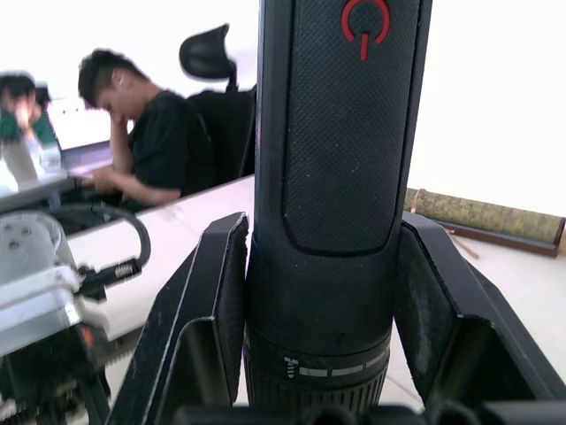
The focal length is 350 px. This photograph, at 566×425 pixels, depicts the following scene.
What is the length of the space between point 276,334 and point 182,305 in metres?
0.03

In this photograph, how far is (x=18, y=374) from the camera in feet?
0.50

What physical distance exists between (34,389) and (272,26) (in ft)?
0.61

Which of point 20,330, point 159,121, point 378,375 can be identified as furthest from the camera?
point 159,121

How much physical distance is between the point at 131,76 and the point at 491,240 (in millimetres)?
1020

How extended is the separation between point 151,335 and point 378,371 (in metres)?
0.06

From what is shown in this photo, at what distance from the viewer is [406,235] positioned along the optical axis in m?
0.08

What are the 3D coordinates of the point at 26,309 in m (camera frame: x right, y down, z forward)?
(-0.117, 0.045, 0.155)

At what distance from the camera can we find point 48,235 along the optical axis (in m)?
0.20

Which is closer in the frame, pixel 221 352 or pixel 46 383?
pixel 221 352

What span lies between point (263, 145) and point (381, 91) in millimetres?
25

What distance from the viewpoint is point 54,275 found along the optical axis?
17.2 cm

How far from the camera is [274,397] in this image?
84mm

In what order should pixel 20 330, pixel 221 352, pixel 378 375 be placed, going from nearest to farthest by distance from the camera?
pixel 221 352 < pixel 378 375 < pixel 20 330

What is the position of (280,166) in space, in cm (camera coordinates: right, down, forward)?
(-0.1, -0.9, 7.0)

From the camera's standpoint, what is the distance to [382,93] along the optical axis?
6.5 cm

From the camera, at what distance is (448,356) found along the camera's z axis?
61 mm

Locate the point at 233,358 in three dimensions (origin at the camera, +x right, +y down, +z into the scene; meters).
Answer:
(-0.010, 0.030, 0.069)

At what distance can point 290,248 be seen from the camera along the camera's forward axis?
73 mm

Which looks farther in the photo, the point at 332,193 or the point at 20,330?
the point at 20,330

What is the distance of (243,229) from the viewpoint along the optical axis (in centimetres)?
8.7

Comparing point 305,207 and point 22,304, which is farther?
point 22,304
